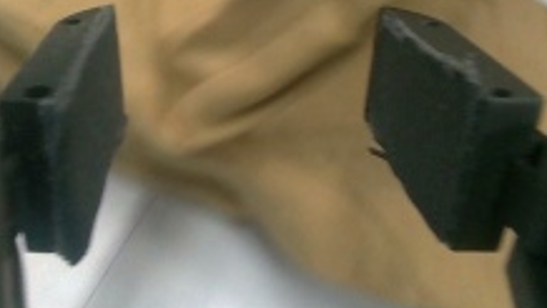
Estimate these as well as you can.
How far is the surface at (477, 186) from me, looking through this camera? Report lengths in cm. 8.7 centimeters
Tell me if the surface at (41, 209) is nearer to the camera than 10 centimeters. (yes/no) yes
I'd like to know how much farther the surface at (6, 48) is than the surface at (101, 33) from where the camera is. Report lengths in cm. 3.3 centimeters
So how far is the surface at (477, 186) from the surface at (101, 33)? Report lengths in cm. 6.8 centimeters
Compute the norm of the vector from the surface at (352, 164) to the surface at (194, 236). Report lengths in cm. 5.2 centimeters
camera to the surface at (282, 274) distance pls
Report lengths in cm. 15.5 centimeters
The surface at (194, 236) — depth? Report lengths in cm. 15.1 centimeters
